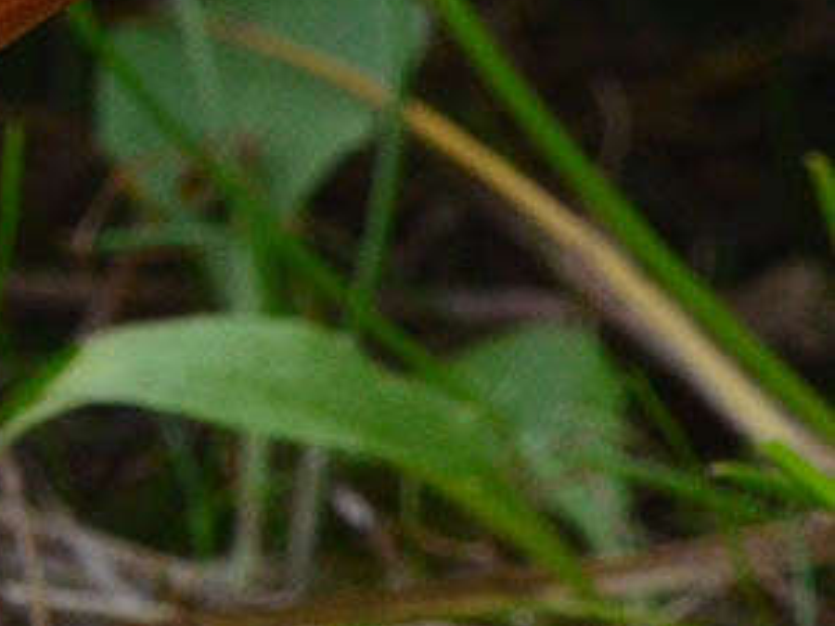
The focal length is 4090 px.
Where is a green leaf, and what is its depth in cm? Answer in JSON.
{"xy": [301, 407], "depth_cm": 17.3}
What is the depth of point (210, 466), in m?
0.21
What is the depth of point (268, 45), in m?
0.22
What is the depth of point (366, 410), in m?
0.17
